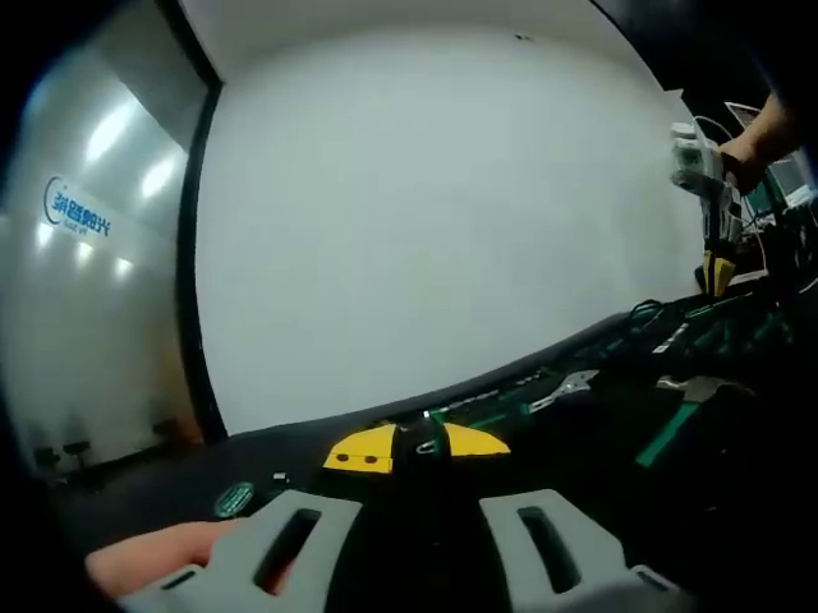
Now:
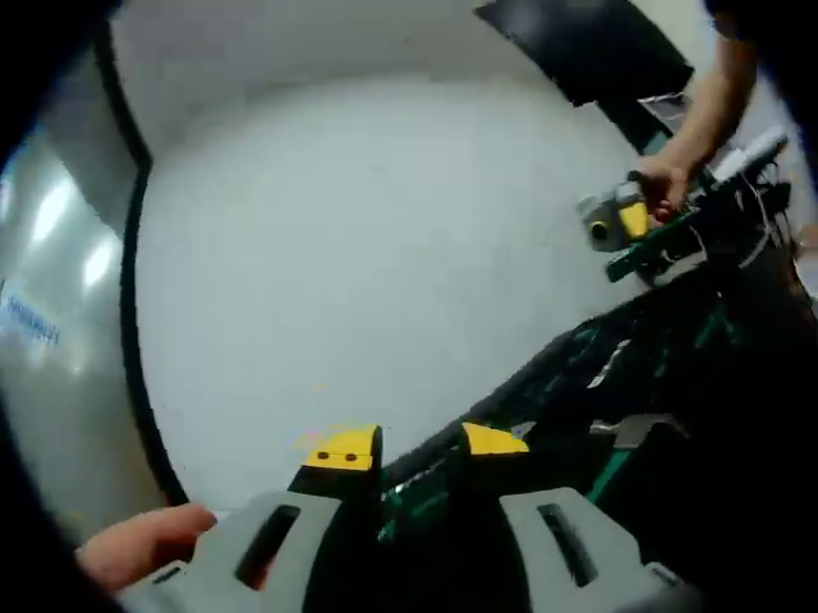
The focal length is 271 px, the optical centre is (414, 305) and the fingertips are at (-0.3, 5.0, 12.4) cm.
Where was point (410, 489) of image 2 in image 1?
[461, 410]
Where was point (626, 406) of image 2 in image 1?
[692, 369]
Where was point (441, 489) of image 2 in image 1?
[496, 414]
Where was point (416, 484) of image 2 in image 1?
[467, 406]
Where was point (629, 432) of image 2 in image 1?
[696, 390]
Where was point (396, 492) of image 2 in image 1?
[442, 412]
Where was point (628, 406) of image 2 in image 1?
[693, 370]
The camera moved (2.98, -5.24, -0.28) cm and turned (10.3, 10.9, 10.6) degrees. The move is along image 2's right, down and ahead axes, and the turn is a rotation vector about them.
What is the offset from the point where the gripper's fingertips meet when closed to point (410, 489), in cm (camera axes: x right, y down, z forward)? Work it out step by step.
Same point in image 1: (461, 410)
Lens distortion: too large to triangulate
Depth by eye ≈ 27.7 cm
Right of the camera ≈ -0.5 cm
Down from the camera ≈ 22.6 cm
From the fingertips = (right, down, depth) − fingertips = (-0.5, 22.6, 27.7) − (-0.3, 5.0, 12.4) = (-0.2, 17.6, 15.3) cm
Between the fingers? no
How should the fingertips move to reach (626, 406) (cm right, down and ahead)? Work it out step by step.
Same point in image 1: (692, 369)
Lens distortion: too large to triangulate
Depth by eye ≈ 16.4 cm
Right of the camera ≈ 17.9 cm
Down from the camera ≈ 8.5 cm
From the fingertips = (right, down, depth) − fingertips = (17.9, 8.5, 16.4) − (-0.3, 5.0, 12.4) = (18.2, 3.5, 4.0) cm
Between the fingers? no
